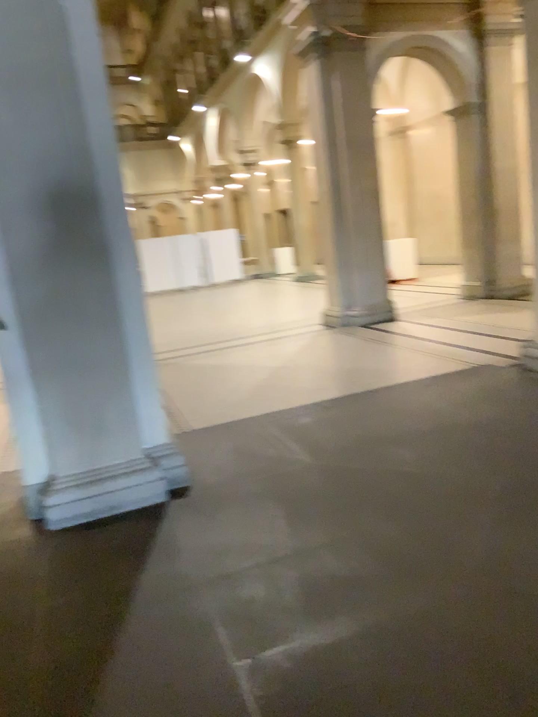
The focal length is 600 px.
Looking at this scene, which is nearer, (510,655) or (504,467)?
(510,655)

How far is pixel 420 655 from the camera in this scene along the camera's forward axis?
214 cm

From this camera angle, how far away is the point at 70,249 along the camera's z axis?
3443 millimetres

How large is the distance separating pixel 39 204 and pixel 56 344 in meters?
0.80

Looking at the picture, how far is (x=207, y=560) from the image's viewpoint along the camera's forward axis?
296cm

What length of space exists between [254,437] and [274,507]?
1.25 metres

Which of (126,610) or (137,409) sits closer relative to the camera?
(126,610)

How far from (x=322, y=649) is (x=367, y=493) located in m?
1.33

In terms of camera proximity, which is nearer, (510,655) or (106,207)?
(510,655)

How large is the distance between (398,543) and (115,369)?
191 cm

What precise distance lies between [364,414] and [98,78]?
308 cm

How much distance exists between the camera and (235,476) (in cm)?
399

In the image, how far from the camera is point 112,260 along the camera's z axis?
140 inches

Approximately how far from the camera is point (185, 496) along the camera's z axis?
3768mm

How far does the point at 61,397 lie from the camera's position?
3.55 m

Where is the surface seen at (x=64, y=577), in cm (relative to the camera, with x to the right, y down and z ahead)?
(-101, 113, 297)

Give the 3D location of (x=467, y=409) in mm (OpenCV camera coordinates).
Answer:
(1562, 455, 4652)

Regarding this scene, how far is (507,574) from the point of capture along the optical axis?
8.33 ft

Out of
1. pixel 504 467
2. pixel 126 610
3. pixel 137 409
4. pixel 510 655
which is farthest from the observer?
pixel 137 409

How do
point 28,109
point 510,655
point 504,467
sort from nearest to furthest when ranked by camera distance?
point 510,655 < point 28,109 < point 504,467

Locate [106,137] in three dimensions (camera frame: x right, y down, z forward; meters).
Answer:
(-0.96, -1.28, 3.56)

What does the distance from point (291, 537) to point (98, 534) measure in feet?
3.68

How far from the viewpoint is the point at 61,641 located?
2.47m
